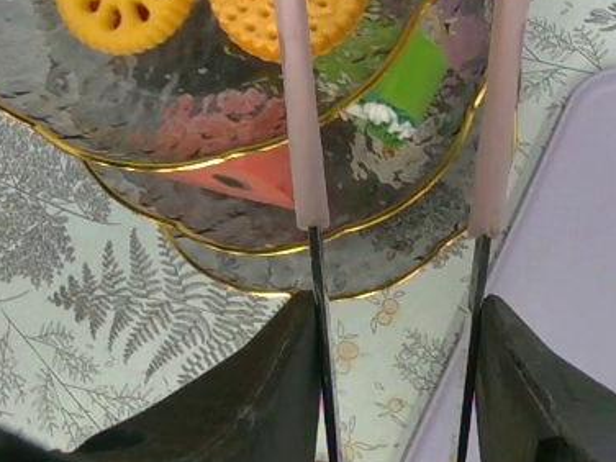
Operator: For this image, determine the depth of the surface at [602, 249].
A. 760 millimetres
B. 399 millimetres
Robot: B. 399 millimetres
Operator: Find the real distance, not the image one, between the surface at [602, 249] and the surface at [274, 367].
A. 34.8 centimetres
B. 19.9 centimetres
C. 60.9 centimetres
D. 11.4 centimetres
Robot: A. 34.8 centimetres
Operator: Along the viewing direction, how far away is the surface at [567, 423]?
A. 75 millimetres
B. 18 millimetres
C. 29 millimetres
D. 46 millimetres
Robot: A. 75 millimetres
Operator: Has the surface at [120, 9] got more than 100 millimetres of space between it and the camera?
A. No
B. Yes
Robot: B. Yes
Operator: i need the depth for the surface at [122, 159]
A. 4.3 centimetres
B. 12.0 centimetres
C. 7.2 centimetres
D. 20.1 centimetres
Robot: D. 20.1 centimetres
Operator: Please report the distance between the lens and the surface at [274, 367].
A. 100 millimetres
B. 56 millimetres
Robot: A. 100 millimetres
